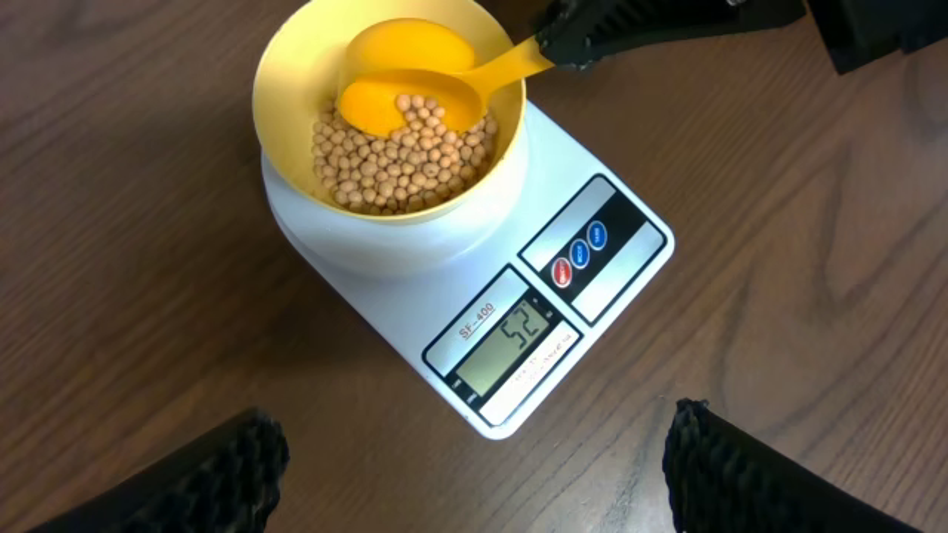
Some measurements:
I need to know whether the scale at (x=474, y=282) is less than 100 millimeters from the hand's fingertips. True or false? false
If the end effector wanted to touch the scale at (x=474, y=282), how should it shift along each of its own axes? left 2 millimeters; down 46 millimeters; forward 154 millimeters
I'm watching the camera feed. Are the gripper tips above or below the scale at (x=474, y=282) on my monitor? below
